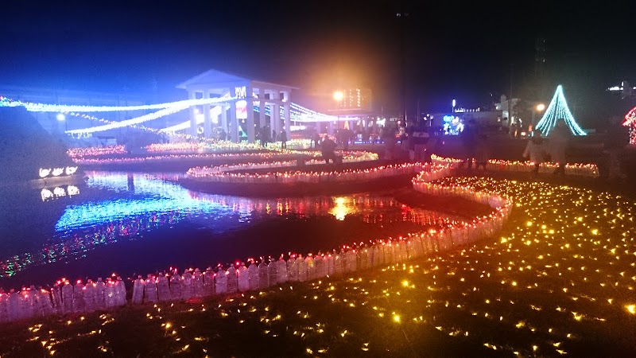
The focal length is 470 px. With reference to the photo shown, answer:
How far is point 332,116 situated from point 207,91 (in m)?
25.9

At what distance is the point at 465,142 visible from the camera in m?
19.0

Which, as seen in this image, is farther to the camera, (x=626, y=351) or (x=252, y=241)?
(x=252, y=241)

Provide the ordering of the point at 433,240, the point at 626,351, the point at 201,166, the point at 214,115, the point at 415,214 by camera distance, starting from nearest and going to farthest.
the point at 626,351 < the point at 433,240 < the point at 415,214 < the point at 201,166 < the point at 214,115

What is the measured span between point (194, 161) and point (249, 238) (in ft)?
62.9

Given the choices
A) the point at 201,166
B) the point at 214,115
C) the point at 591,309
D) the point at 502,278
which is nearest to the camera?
the point at 591,309

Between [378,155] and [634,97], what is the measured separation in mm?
31119

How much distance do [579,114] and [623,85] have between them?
4873 millimetres

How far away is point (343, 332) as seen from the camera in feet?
15.4

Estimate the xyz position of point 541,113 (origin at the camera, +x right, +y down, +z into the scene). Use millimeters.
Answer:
(25982, -7615, 54656)

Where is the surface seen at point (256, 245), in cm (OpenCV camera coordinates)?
(-109, 117, 831)

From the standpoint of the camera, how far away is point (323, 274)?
6645 mm

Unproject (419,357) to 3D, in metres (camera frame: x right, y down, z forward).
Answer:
(0.89, 1.56, 4.12)

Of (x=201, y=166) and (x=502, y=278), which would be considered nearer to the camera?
(x=502, y=278)

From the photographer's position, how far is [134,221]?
34.3 feet

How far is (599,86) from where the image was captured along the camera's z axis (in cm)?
4634

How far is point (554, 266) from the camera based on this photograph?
670 centimetres

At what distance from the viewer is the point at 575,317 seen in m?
4.91

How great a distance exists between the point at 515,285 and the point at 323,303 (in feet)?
8.15

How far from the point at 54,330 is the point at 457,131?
62.9 metres

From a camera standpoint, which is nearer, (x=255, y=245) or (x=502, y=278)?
(x=502, y=278)

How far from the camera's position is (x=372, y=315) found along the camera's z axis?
201 inches

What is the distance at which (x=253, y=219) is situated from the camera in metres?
10.6
